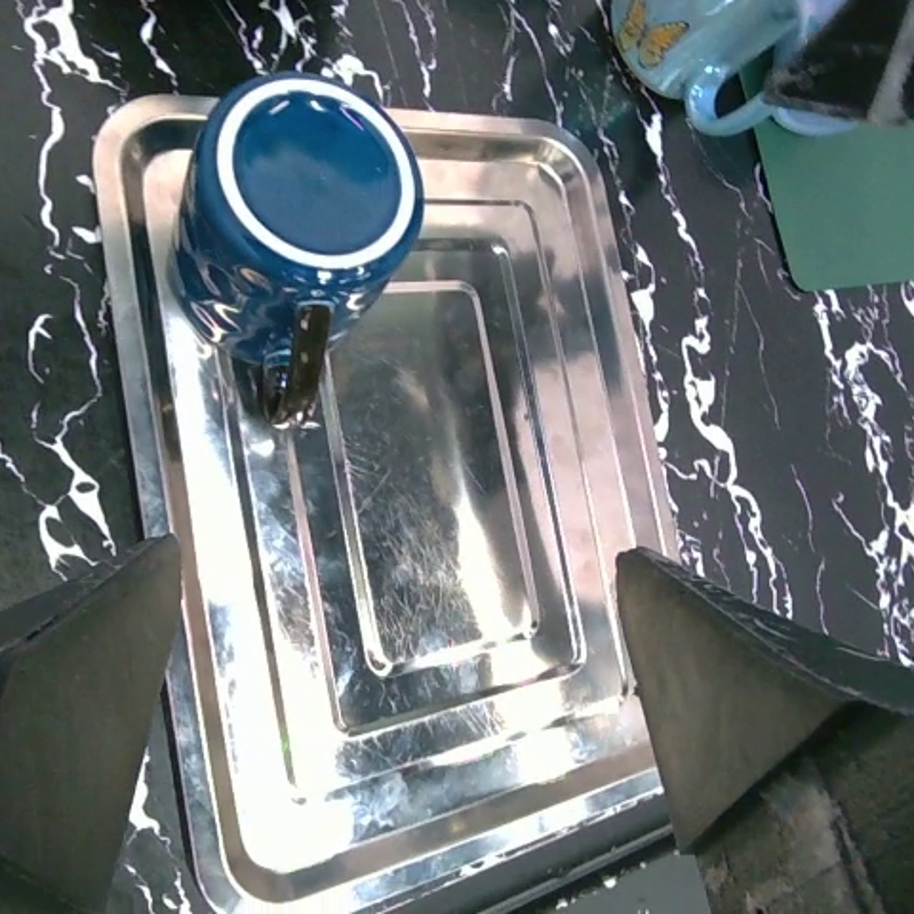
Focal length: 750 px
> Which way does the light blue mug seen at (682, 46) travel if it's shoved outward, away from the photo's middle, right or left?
Right
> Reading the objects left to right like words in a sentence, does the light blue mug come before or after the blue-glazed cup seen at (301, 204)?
After
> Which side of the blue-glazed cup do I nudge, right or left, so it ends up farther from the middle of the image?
Right
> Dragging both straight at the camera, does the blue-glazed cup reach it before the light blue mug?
Yes
